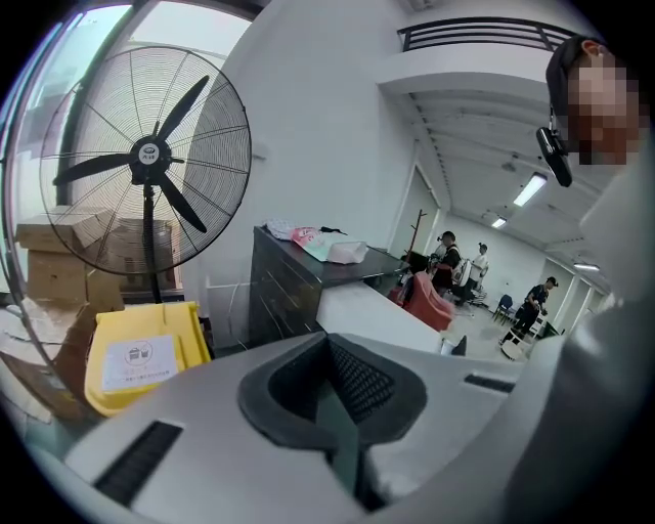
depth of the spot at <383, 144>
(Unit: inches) 52.7 in.
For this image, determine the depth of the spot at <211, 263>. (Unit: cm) 77.7 cm.
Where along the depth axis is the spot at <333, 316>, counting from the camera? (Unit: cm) 34.4 cm.
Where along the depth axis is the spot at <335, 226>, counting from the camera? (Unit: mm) 1341 mm.
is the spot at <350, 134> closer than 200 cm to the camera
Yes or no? Yes.
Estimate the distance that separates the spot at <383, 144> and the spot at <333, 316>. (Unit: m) 1.754 m.
